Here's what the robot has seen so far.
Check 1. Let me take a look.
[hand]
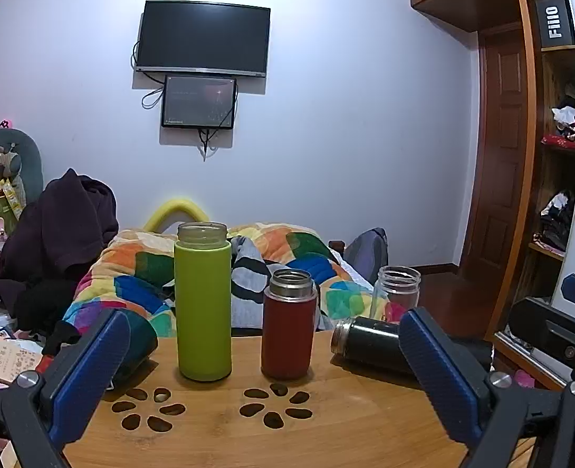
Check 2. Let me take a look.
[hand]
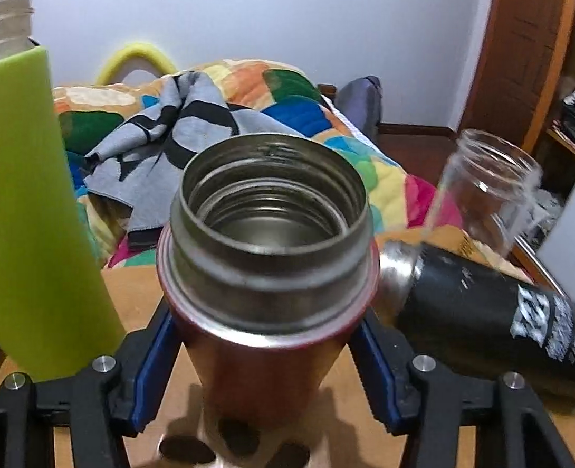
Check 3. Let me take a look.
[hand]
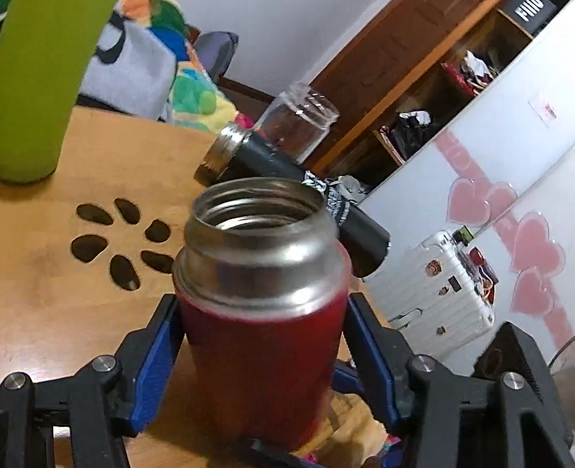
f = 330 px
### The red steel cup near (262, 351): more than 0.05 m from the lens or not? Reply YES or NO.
YES

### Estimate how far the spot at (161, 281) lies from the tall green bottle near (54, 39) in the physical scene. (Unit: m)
0.16 m

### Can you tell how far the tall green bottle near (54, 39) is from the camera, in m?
0.11 m

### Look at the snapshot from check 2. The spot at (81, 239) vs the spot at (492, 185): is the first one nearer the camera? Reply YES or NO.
YES

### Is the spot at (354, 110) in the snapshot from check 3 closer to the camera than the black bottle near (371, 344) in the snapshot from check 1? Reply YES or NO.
NO

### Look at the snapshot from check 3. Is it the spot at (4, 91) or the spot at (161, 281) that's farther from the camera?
the spot at (161, 281)

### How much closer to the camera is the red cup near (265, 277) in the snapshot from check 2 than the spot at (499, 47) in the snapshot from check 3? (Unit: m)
1.29 m

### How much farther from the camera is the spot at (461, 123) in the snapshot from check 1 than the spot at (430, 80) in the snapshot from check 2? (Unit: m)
0.33 m

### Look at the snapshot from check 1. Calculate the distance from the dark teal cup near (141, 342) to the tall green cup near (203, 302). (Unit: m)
0.09 m

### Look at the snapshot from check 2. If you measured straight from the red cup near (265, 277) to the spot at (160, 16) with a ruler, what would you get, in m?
1.61 m

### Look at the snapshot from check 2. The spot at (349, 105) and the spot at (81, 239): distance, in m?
1.71 m

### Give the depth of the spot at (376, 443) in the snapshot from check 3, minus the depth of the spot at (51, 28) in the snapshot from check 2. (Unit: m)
-0.76 m

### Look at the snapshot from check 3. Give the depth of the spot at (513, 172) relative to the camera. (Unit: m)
1.16 m

